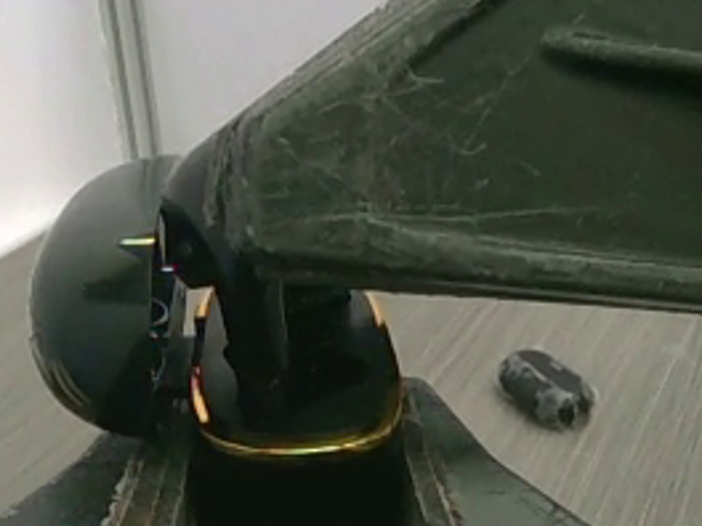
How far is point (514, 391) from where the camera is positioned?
24.94 inches

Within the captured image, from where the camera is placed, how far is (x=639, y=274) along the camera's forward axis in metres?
0.10

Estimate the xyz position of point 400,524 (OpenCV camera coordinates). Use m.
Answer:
(0.005, 0.027, 0.109)

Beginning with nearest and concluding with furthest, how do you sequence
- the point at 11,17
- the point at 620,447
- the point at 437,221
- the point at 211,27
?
the point at 437,221
the point at 620,447
the point at 11,17
the point at 211,27

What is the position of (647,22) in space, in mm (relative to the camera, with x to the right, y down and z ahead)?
(28, -23, 99)

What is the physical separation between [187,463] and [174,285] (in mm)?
20

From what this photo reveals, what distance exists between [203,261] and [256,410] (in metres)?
0.02

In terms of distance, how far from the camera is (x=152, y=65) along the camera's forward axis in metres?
1.01

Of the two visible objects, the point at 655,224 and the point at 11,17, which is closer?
the point at 655,224

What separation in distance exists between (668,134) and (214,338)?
0.172 feet

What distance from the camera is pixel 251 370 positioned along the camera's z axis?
0.349 feet

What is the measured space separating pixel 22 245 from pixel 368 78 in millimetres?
849

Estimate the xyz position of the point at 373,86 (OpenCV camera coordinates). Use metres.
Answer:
(0.002, -0.015, 0.089)

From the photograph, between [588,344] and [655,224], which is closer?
[655,224]

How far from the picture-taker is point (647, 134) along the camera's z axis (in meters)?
0.10

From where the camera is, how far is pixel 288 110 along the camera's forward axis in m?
0.09

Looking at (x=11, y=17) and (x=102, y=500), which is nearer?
(x=102, y=500)

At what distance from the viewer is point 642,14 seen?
9.9 cm

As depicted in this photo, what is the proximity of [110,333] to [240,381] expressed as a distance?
0.047 feet

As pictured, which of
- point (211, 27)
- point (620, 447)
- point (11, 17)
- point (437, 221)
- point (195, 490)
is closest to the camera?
point (437, 221)

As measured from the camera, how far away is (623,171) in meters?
0.10

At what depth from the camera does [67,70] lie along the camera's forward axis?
95.6 centimetres
